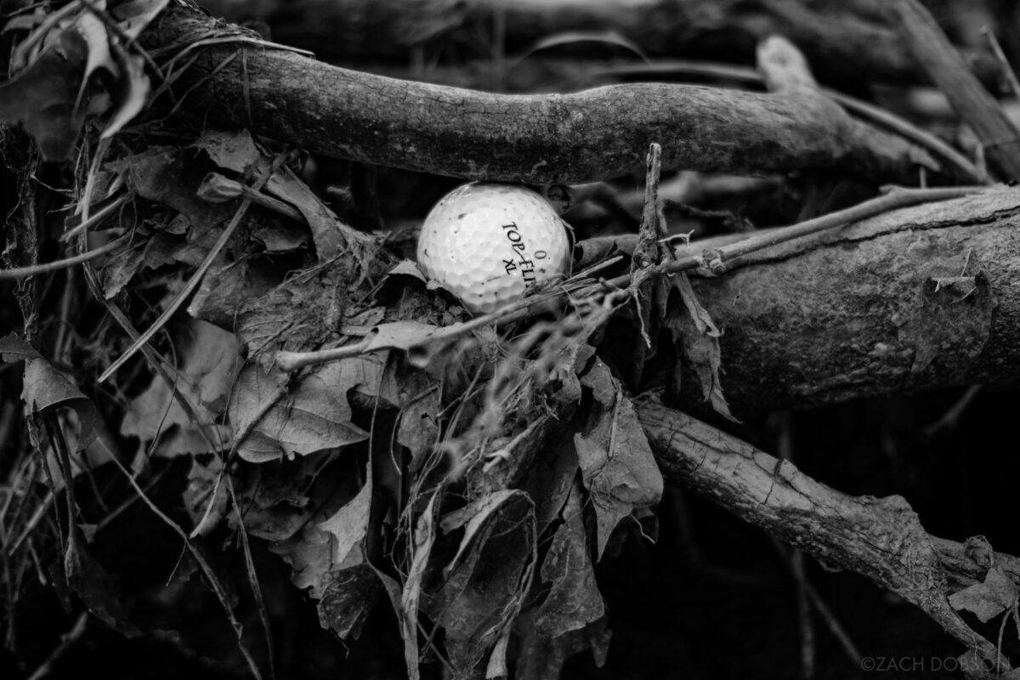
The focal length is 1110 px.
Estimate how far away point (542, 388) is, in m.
0.293
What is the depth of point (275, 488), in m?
0.322
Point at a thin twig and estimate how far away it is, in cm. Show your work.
Pixel: (659, 269)
Endpoints: (276, 365), (980, 187)
Size in the image = sqrt((980 - 276)**2 + (365 - 187)**2) = 726 px
Real size ~ 19.9 cm
Distance = focal length * real size / size in the image = 1110 * 19.9 / 726 = 30.4 cm
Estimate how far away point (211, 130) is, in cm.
31.6
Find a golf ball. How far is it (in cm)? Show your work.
Pixel: (493, 244)
Endpoints: (418, 246), (569, 241)
Size in the image = sqrt((569 - 418)**2 + (246 - 241)**2) = 151 px
Real size ~ 4.3 cm
Distance = focal length * real size / size in the image = 1110 * 4.3 / 151 = 31.6 cm
